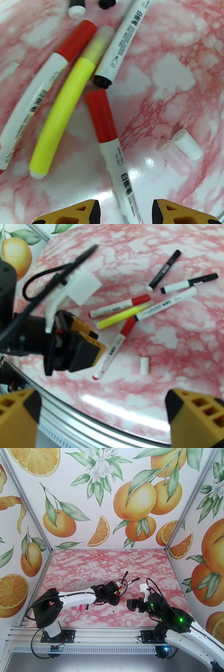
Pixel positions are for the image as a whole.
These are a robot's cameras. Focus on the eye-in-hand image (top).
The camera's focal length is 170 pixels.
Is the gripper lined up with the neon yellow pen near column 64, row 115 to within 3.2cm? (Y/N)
N
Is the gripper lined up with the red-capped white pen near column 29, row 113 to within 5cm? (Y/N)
N
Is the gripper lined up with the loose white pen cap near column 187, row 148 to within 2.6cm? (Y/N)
N
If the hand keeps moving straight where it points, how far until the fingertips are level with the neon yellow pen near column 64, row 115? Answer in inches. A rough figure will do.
2in
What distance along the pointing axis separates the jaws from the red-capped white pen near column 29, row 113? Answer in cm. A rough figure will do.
4cm
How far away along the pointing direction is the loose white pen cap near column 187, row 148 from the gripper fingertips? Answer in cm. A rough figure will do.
5cm
